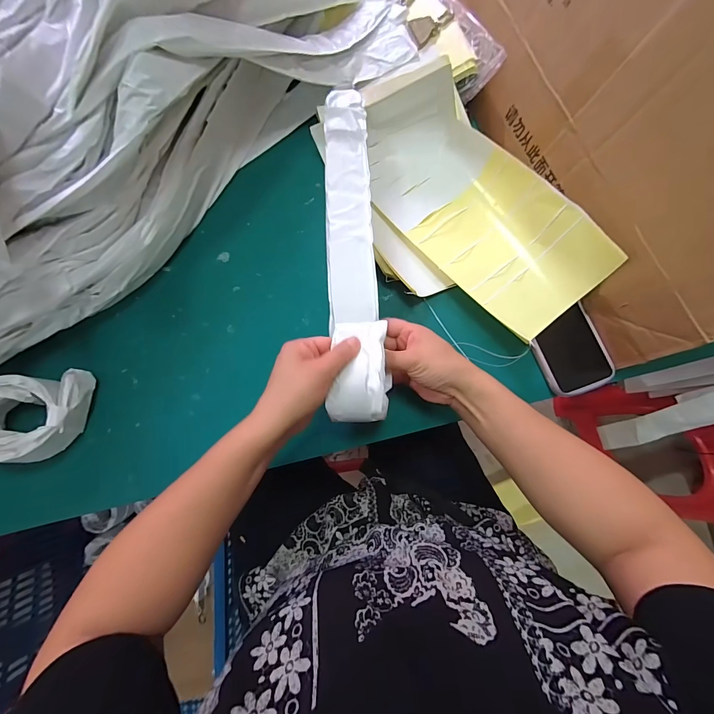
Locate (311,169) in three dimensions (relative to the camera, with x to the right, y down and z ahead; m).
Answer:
(-0.064, -0.265, 0.481)

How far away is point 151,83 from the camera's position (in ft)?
1.125

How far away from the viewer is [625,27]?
327 millimetres

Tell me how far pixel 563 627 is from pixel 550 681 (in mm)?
36

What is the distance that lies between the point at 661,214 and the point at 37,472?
71.2cm

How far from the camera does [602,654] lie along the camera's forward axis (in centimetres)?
17.9

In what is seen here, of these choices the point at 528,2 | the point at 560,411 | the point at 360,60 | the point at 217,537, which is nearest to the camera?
the point at 217,537

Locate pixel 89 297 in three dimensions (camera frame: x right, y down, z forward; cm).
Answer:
(-30.3, -6.7, 38.6)

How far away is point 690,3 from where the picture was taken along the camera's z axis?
0.934ft

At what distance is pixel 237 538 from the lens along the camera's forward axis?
483 mm

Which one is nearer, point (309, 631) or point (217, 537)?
point (309, 631)

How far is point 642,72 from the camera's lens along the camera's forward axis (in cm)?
32.4

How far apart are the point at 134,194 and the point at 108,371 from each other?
20.6 centimetres

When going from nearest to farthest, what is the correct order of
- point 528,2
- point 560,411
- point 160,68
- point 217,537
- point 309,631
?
point 309,631
point 217,537
point 160,68
point 528,2
point 560,411

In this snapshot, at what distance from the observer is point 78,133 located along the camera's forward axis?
34.4 centimetres

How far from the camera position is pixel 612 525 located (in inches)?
11.03

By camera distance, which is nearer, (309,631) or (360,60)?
(309,631)

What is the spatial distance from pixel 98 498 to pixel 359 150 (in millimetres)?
509

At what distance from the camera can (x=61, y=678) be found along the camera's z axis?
8.60 inches

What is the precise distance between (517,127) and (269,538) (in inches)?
25.72

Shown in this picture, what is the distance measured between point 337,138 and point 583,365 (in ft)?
1.509

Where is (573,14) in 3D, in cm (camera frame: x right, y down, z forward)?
(23.0, -36.4, 36.3)
